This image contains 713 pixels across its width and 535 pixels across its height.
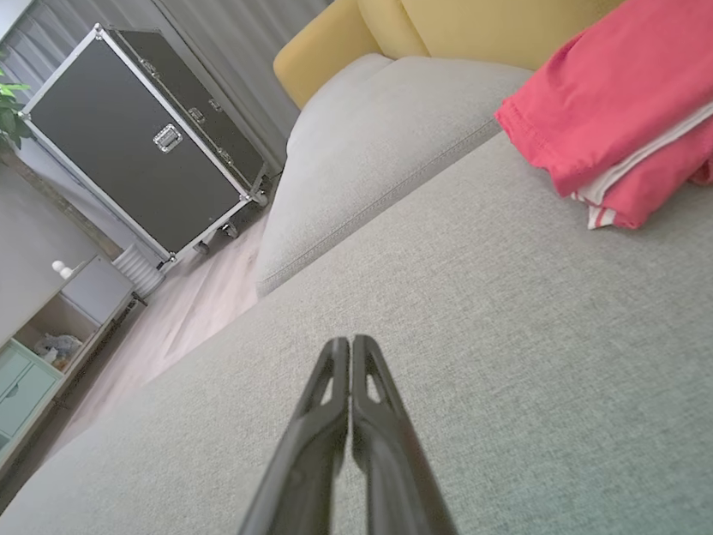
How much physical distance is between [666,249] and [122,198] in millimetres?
2922

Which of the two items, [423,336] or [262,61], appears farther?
[262,61]

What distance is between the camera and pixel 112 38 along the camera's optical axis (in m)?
2.266

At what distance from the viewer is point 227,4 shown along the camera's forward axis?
3197 mm

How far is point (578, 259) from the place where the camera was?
0.214 metres

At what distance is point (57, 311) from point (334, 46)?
227.9 centimetres

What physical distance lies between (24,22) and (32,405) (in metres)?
2.907

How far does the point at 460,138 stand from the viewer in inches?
23.41

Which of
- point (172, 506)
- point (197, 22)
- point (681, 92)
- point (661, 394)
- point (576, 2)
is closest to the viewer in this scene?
point (661, 394)

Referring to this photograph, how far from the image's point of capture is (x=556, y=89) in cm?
27.5

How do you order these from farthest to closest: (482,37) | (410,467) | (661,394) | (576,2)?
(482,37)
(576,2)
(661,394)
(410,467)

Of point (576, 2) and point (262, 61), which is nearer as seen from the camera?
point (576, 2)

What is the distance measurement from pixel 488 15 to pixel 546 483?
0.809 metres

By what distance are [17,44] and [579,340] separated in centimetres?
438.4

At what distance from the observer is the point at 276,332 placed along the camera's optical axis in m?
0.356

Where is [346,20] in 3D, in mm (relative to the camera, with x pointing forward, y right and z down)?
(2497, -57, -1371)

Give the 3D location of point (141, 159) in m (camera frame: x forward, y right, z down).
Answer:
(2.528, -1.266, -0.632)

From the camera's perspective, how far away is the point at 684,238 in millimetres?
188

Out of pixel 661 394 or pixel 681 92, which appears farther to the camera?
pixel 681 92

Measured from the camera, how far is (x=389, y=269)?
31.6cm

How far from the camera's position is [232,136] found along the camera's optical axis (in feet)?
10.129

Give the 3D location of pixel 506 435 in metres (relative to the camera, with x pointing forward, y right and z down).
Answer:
(0.166, 0.061, 0.068)

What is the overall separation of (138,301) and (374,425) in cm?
359.1
